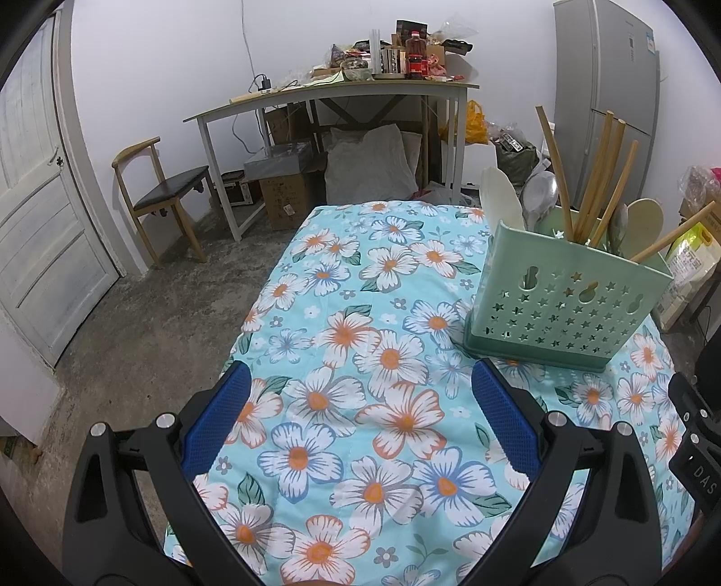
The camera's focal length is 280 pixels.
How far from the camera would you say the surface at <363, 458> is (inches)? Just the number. 7.3
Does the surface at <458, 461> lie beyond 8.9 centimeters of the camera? yes
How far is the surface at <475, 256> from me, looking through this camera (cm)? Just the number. 34.3
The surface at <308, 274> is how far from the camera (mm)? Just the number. 350
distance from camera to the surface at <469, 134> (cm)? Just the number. 146.9
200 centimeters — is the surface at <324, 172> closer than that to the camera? yes
